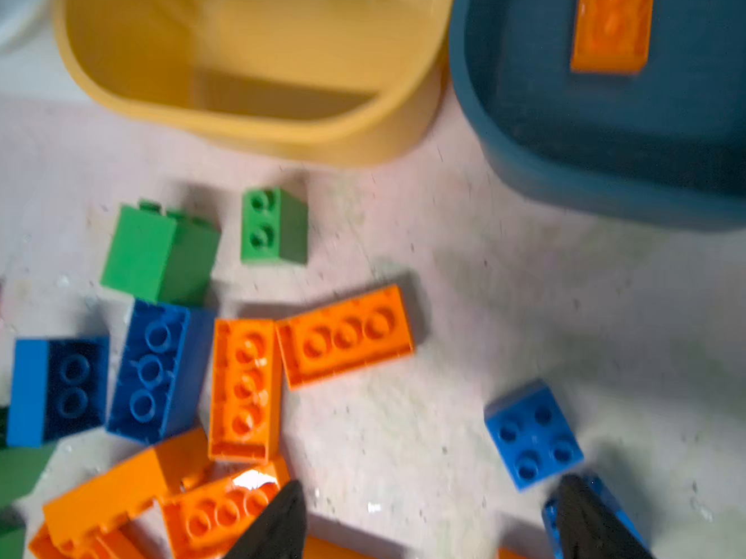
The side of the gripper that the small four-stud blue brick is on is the right.
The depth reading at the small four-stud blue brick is 160 millimeters.
